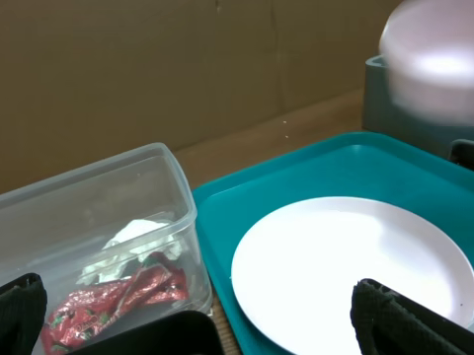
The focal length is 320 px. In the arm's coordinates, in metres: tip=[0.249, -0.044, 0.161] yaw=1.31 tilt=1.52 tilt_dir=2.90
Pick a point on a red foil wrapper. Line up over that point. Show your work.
Red foil wrapper: pixel (93, 307)
Where the gripper would land: below the picture
Offset right in the picture: about -0.134 m
Offset up in the picture: about 0.130 m
Picture right, in the arm's axes = (cos(yaw), sin(yaw)) = (cos(1.31), sin(1.31)) = (0.258, 0.966)
Picture up, in the arm's axes = (-sin(yaw), cos(yaw)) = (-0.966, 0.258)
Move = offset right * picture right + offset up * picture up = -0.134 * (0.258, 0.966) + 0.130 * (-0.966, 0.258) = (-0.160, -0.096) m
Target = tip + move = (0.249, -0.044) + (-0.160, -0.096) = (0.089, -0.140) m
Length of the move = sqrt((-0.160)^2 + (-0.096)^2) = 0.187 m
Lined up before the move (within 0.02 m)? 0.187 >= 0.02, so no
